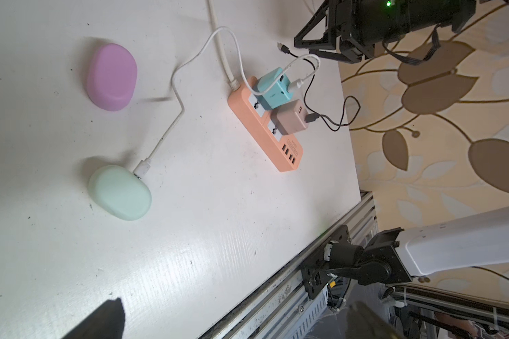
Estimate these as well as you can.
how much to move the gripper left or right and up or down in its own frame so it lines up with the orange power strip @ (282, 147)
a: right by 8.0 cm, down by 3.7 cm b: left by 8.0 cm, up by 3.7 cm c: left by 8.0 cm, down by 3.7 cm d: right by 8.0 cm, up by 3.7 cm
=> a
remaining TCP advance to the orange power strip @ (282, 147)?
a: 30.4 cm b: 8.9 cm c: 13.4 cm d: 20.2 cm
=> a
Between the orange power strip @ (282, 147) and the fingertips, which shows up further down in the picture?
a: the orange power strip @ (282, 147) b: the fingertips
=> b
